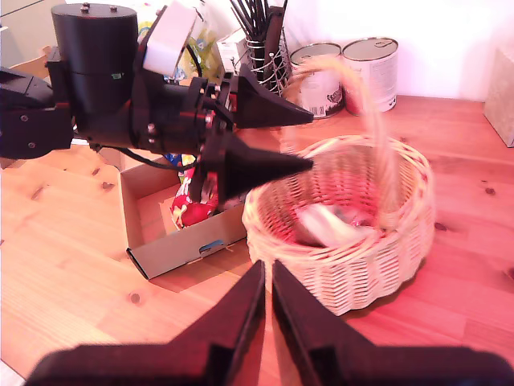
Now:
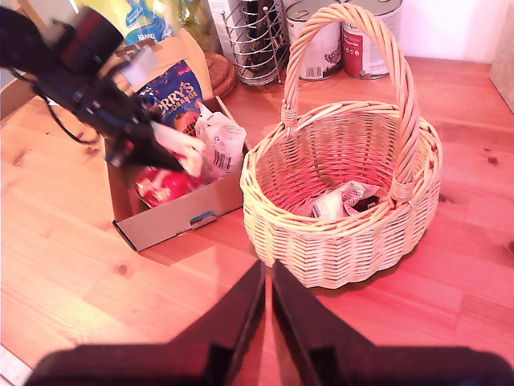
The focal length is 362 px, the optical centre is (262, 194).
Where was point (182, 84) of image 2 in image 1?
hidden
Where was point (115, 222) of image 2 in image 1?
[128, 250]
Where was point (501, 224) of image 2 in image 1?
[500, 251]
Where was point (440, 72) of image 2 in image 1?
[436, 110]
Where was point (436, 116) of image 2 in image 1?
[434, 150]
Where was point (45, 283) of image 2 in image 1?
[60, 312]
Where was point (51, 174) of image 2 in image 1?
[68, 208]
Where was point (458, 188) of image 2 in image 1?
[458, 217]
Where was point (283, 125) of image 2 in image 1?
hidden
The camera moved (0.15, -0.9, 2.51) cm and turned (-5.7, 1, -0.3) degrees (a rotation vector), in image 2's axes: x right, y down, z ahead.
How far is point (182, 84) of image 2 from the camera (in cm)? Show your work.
In image 1: hidden, so can't triangulate
Depth: about 58.6 cm
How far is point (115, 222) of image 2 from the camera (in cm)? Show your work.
In image 1: (128, 250)
Lens distortion: small
With the camera's turn undone = (128, 250) rotated by (5.7, -1, 0.3) degrees = (122, 213)
Parallax in y = 213 - 222 = -9 px, too small to triangulate
Depth: about 45.5 cm
